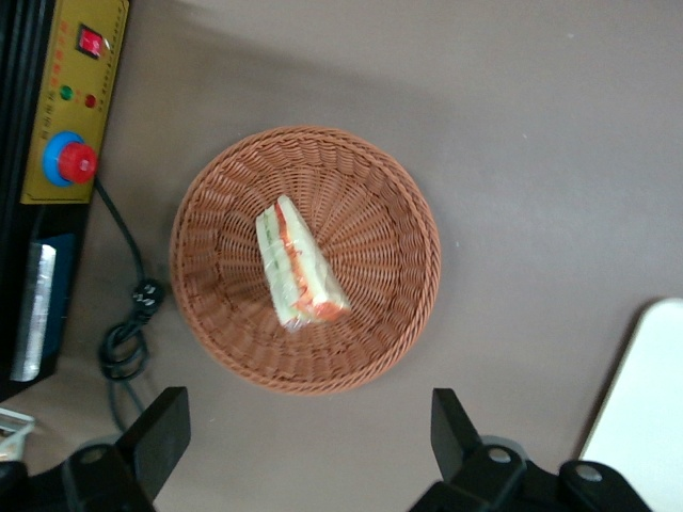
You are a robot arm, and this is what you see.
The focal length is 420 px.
Depth to pixel (x=286, y=65), please. Report lengths in meters. Answer: The depth at pixel (x=286, y=65) is 0.466 meters.
What's the length of the vector from pixel (x=454, y=274) to pixel (x=566, y=291)? Report lengths in meters. Answer: Measured point to point, pixel (x=454, y=274) and pixel (x=566, y=291) are 0.133 meters apart.
Can you tell how far pixel (x=387, y=424) is from the camera? Report lengths in meters. Answer: Pixel (x=387, y=424) has a depth from the camera of 0.522 meters.
Any idea how far pixel (x=387, y=424) is from pixel (x=553, y=357)? Report lengths in meters. Answer: Pixel (x=387, y=424) and pixel (x=553, y=357) sit about 0.218 meters from each other.
How far is pixel (x=566, y=291) from me, looking through this camera? Report lengths in meters. Answer: The z-distance from the camera to pixel (x=566, y=291) is 0.485 meters.
How far does the camera sit from pixel (x=171, y=221)? Report lengths in meters. Answer: Along the camera's viewing axis, pixel (x=171, y=221) is 0.501 meters out.
Distance from camera to pixel (x=454, y=274): does it exceed 0.3 meters? Answer yes or no. Answer: yes
In the actual world, pixel (x=171, y=221) is how far from pixel (x=286, y=65)? Report lengths in meters. Answer: Straight-line distance, pixel (x=171, y=221) to pixel (x=286, y=65): 0.228 meters.
